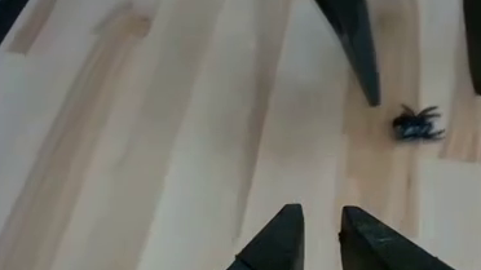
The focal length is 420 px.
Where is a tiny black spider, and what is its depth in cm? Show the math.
Position in the image: (413, 125)
Opposite edges: (393, 122), (433, 122)
Size in pixels = 433 − 393 = 40 px
Physical size ≈ 2.2 cm
Depth = focal length × physical size / size in pixels = 420 × 2.2 / 40 = 23.1 cm
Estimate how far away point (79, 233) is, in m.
0.213
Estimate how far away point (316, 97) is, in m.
0.249
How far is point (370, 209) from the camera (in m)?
0.214
